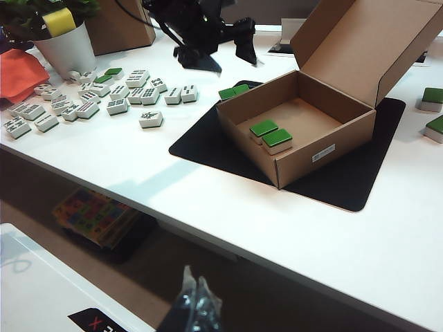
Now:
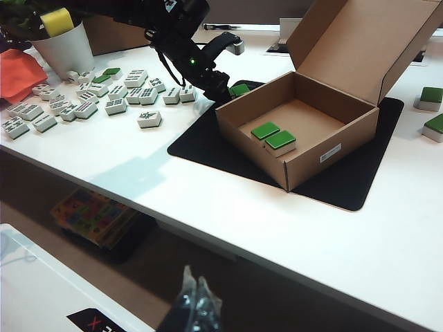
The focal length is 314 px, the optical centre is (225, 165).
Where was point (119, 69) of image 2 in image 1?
[121, 69]
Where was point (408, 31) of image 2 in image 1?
[409, 32]
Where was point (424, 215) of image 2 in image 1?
[425, 216]
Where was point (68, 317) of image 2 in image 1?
[69, 316]
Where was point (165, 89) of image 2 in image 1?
[166, 89]
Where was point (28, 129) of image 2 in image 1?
[30, 129]
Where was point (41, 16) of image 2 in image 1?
[44, 17]
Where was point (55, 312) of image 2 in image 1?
[56, 312]
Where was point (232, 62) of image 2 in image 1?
[233, 63]
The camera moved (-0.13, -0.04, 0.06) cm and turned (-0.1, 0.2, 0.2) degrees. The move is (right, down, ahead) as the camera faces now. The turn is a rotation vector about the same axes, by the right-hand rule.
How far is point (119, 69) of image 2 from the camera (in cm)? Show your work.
In image 1: (121, 69)
Lens distortion: small
Corrected for the turn = (121, 69) rotated by (0.1, -0.2, -0.2) degrees = (119, 69)
Parallax in x = 119 − 119 = 0 px, too small to triangulate
Estimated depth ≈ 91.3 cm
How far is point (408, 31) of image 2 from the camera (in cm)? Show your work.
In image 1: (409, 32)
Lens distortion: small
Corrected for the turn = (409, 32) rotated by (0.1, -0.2, -0.2) degrees = (407, 31)
Parallax in x = 407 − 408 = -1 px, too small to triangulate
Estimated depth ≈ 50.2 cm
